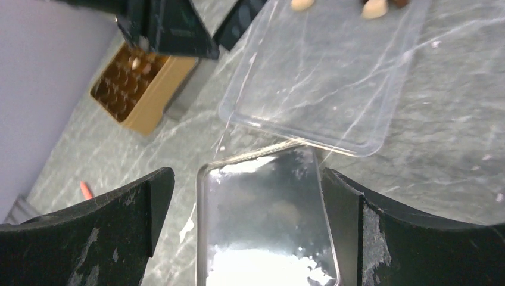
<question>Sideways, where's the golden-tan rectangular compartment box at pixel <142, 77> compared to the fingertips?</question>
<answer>8.4 inches left</answer>
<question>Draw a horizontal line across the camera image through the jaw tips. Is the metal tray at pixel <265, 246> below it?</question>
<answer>yes</answer>
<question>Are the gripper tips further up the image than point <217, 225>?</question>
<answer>yes</answer>
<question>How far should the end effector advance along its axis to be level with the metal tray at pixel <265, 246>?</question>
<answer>~1.0 inches</answer>
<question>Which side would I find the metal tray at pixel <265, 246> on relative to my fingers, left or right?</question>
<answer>right</answer>
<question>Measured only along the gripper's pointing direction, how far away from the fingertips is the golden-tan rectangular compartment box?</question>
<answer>~12.9 inches</answer>
